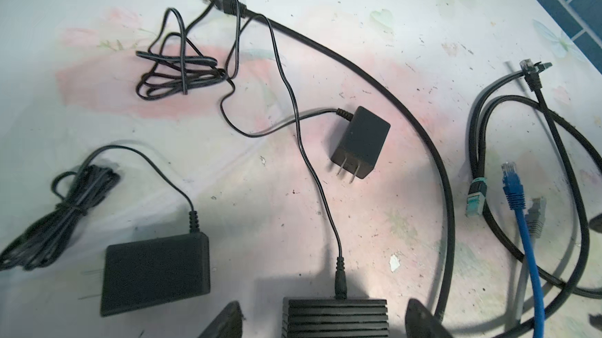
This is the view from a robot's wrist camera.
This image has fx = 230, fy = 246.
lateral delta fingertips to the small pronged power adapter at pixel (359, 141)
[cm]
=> right by 3.4 centimeters
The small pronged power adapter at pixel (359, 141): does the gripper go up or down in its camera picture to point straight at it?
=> up
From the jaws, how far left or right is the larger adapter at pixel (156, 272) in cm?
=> left by 9.3 centimeters
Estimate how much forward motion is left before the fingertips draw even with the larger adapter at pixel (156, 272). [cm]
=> 3.4 centimeters
